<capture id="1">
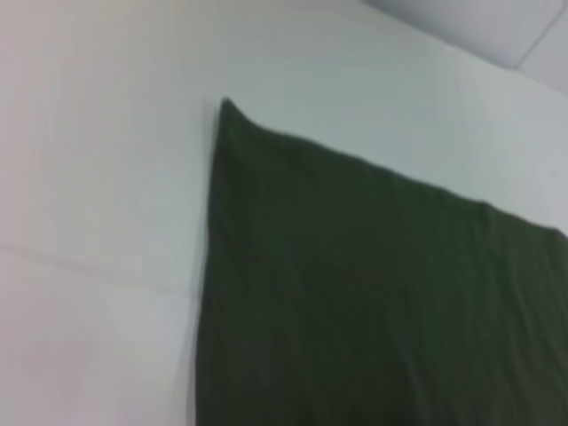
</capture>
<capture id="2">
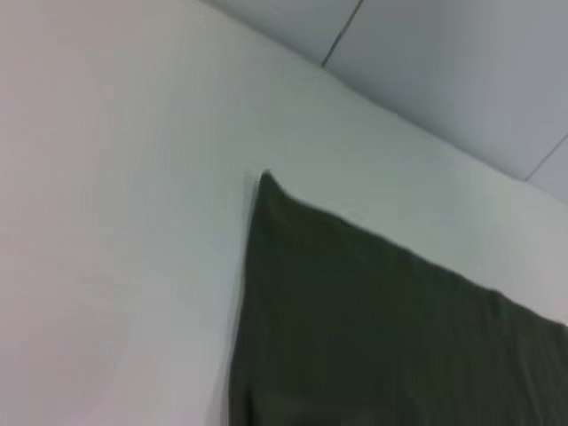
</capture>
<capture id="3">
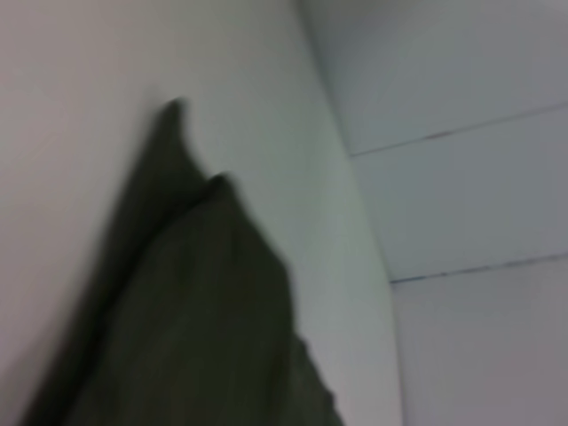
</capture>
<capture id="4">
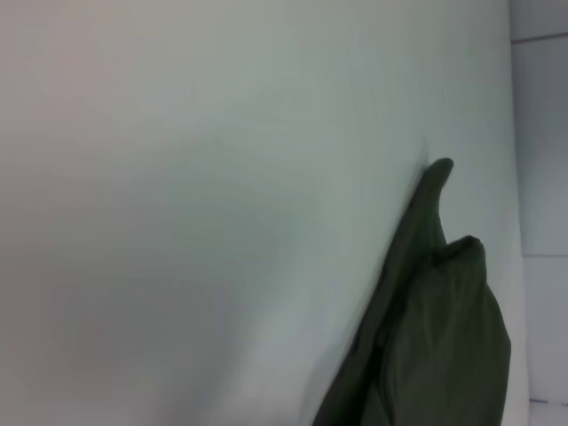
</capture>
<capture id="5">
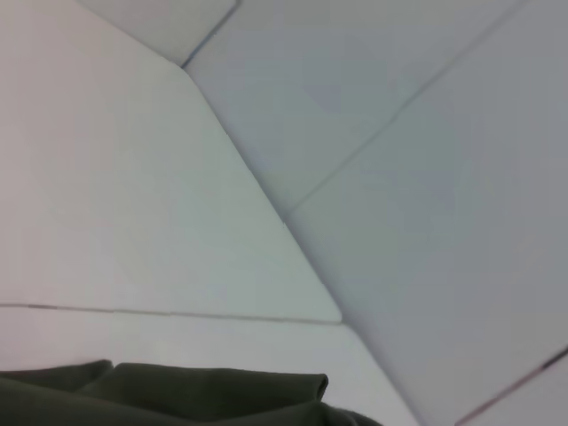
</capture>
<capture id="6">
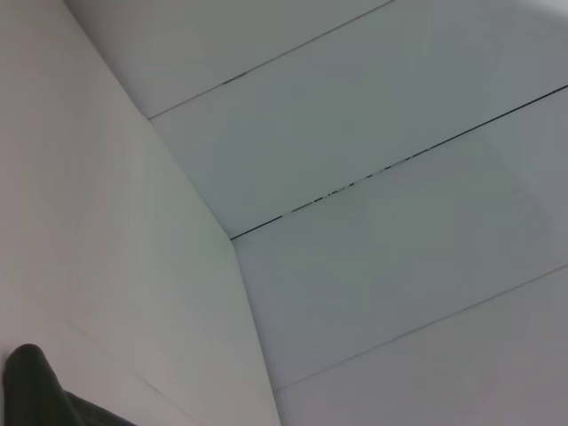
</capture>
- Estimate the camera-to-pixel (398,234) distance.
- ~109.2 centimeters
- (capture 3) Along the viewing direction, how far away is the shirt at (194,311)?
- ~28.6 centimeters
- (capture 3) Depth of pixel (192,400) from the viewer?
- ~27.4 centimeters
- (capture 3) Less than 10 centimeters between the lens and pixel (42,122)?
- nope
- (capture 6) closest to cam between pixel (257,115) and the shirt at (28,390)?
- the shirt at (28,390)
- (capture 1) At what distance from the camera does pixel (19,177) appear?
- ~31.6 centimeters
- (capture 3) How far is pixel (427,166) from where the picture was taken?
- ~105.3 centimeters
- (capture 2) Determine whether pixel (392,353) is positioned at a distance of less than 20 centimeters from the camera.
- nope
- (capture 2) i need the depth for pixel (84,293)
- ~30.2 centimeters
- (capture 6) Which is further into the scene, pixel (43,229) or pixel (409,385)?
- pixel (409,385)
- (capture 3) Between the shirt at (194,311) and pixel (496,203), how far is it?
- ~94.0 centimeters
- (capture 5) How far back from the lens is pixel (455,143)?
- ~71.9 centimeters
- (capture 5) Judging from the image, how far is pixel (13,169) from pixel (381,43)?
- ~55.6 centimeters
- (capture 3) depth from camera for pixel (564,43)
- ~86.5 centimeters
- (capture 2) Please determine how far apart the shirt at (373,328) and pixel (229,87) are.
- ~33.4 centimeters
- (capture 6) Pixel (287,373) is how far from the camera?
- ~101.9 centimeters
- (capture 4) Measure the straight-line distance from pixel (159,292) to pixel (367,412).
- ~14.5 centimeters
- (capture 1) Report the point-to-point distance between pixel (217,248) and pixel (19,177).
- ~12.2 centimeters
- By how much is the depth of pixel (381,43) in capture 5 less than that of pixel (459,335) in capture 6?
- 13.4 centimeters
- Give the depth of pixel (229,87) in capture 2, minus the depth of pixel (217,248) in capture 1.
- 27.0 centimeters
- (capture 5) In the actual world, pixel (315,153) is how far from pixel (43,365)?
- ~57.9 centimeters
